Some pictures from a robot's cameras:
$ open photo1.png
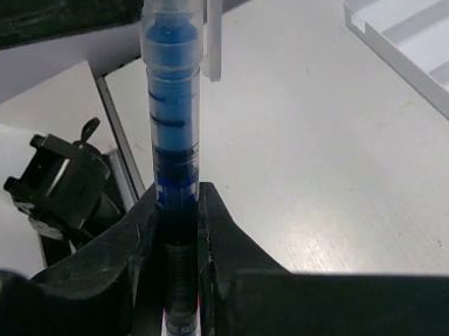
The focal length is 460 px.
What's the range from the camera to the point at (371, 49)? 22.4 in.
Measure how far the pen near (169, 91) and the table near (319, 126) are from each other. 18.2 in.
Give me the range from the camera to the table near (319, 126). 20.9 in.
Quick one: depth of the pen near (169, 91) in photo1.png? 3.4 in.
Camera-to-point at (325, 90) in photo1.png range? 21.8 in.
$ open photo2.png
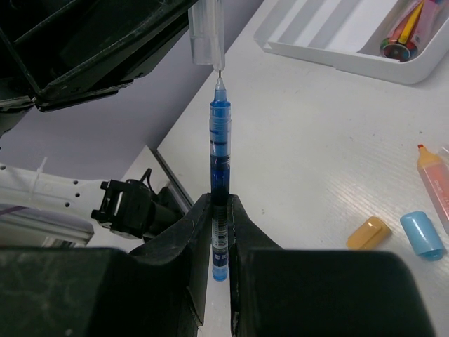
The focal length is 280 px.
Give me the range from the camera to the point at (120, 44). 4.2 in.
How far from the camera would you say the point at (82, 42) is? 4.5 in.
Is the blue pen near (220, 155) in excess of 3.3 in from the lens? Yes.
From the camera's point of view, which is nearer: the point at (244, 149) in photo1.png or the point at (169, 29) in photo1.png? The point at (169, 29) in photo1.png.
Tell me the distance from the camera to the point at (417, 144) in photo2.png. 12.1 in.
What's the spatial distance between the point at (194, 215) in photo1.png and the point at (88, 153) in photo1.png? 13.5 in.
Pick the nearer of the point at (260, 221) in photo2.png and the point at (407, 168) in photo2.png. The point at (407, 168) in photo2.png.
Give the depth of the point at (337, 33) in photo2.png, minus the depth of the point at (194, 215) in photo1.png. 13.5 in.
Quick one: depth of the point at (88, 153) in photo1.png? 16.9 in.
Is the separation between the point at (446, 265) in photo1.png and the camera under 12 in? No.
